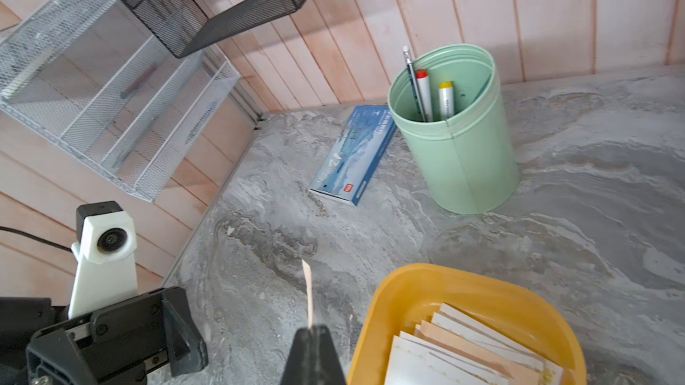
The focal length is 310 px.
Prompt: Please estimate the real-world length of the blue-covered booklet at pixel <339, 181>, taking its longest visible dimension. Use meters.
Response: 0.189

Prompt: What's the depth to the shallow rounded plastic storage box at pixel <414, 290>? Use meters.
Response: 0.340

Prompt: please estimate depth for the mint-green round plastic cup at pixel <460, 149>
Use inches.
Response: 12.3

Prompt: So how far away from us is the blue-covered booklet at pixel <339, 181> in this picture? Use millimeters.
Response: 532

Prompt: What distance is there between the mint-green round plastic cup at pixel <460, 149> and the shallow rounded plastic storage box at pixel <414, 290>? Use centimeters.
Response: 15.0

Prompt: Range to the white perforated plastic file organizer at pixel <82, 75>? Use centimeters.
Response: 56.6

